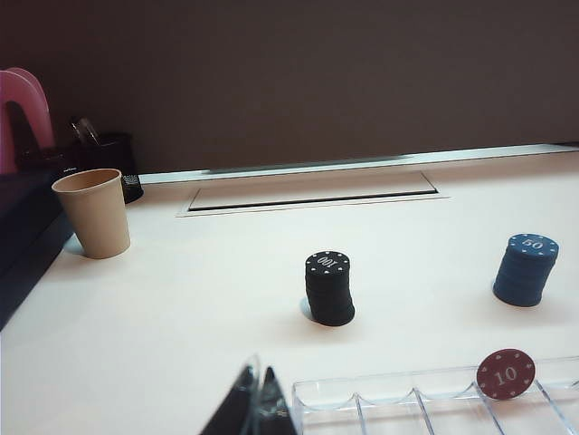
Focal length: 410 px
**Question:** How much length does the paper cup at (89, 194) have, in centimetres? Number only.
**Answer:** 10.8

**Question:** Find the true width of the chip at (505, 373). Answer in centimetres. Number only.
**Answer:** 3.7

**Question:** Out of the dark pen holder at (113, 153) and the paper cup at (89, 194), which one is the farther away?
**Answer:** dark pen holder

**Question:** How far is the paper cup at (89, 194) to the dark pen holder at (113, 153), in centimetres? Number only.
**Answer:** 19.2

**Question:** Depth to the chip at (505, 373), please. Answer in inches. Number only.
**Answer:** 10.4

